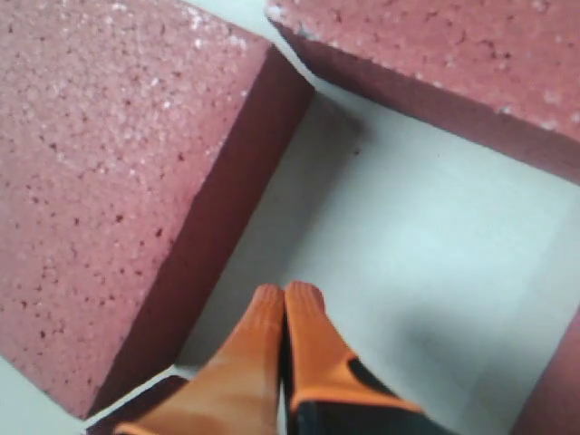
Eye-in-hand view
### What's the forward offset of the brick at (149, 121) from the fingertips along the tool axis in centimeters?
2.2 centimeters forward.

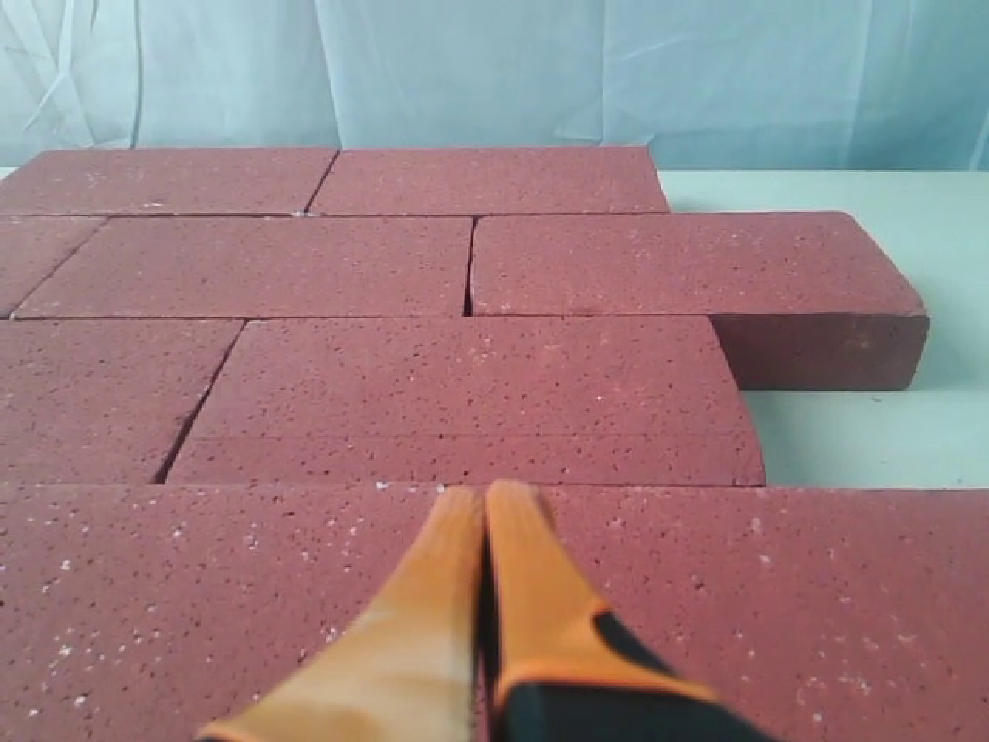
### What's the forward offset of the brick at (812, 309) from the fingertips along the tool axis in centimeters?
26.7 centimeters forward.

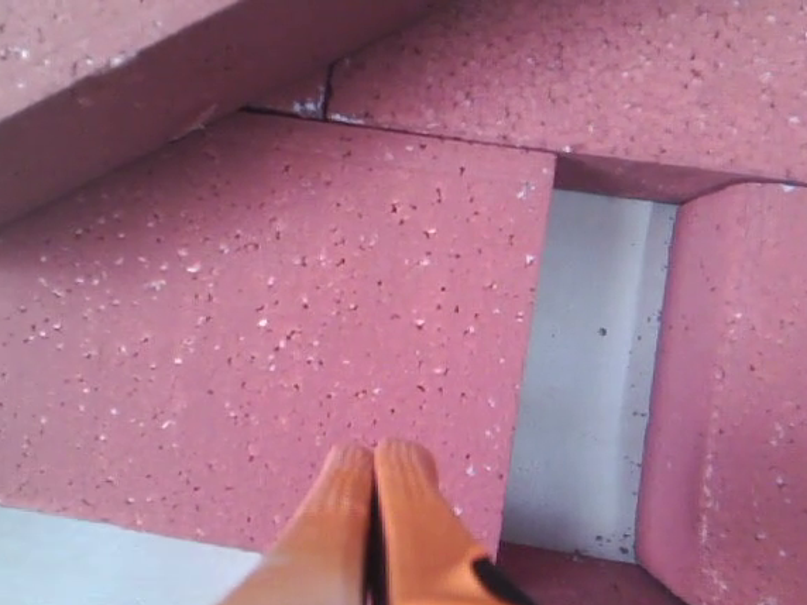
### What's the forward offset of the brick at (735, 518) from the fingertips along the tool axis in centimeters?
4.8 centimeters forward.

